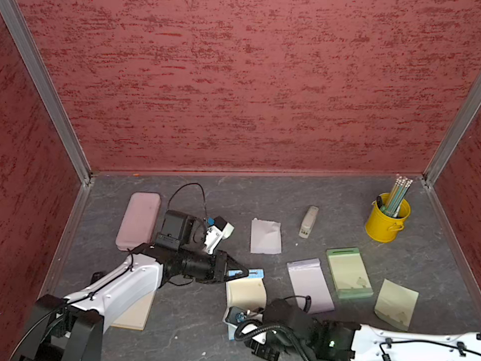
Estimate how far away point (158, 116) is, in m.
1.085
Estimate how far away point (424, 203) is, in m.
1.185
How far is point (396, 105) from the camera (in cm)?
105.5
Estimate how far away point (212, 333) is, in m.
0.894
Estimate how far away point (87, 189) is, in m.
1.238
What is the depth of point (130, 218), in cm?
109.1
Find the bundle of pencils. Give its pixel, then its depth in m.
(400, 185), 0.979 m
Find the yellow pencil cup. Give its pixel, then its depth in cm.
(381, 227), 101.8 cm
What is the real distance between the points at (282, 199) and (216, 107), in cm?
35.4
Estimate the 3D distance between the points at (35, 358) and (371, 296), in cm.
78.2
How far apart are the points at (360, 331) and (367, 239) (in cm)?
54.1
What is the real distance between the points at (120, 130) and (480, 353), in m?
1.050
